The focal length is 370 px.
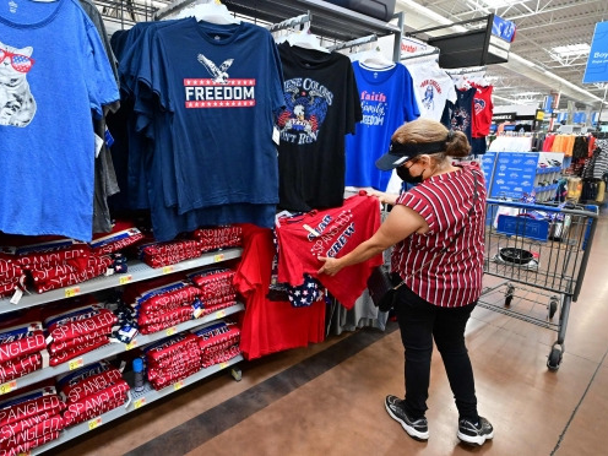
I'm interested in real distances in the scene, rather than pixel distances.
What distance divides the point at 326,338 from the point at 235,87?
2.30 m

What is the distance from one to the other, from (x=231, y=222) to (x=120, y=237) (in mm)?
626

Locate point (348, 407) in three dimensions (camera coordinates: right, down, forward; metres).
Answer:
(0.30, 1.22, 2.52)

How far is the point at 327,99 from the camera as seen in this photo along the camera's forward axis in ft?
8.05

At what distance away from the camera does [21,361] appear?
168 centimetres

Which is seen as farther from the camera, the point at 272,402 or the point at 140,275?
the point at 272,402

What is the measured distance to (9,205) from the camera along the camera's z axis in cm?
144

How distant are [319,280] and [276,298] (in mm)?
339

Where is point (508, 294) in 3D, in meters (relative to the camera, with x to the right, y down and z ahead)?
(2.29, 0.75, 4.25)

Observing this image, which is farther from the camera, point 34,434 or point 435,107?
point 435,107

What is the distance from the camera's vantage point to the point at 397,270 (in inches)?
85.5

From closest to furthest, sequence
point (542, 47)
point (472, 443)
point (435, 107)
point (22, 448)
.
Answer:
1. point (22, 448)
2. point (472, 443)
3. point (435, 107)
4. point (542, 47)

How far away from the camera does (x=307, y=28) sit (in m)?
2.34

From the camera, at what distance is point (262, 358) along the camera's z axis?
2.98 m

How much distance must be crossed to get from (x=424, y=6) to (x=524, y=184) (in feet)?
22.0

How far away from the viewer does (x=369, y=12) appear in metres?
2.74

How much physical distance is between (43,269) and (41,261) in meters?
0.04

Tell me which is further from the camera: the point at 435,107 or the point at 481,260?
the point at 435,107

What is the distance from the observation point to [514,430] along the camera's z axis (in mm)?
2436

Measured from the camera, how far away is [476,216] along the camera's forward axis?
195 cm

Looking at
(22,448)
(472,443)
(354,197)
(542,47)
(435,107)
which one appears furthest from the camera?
(542,47)

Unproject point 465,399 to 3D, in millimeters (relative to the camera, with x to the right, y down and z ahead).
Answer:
(970, 1034, 2273)

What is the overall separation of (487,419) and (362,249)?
1.50 meters
